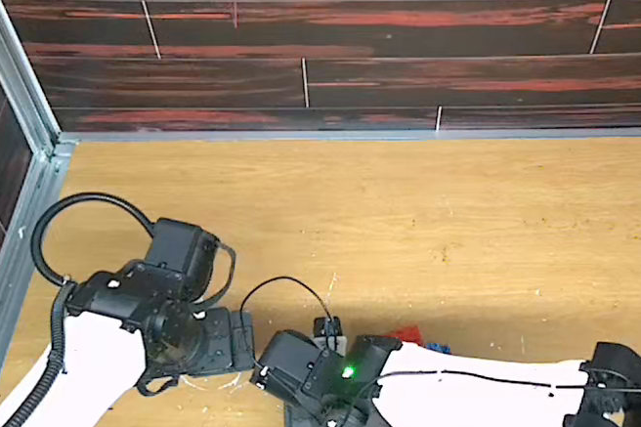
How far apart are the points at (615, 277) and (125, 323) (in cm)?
74.1
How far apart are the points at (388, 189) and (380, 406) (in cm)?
57.7
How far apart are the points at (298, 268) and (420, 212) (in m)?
0.21
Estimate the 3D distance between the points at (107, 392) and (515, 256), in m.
0.68
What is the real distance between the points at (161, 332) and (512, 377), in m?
0.28
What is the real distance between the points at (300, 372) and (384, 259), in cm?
41.7
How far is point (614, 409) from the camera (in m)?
0.55
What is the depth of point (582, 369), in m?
0.53
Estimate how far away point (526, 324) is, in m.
1.01
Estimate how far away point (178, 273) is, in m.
0.65
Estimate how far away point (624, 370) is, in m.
0.51
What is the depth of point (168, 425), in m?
0.91
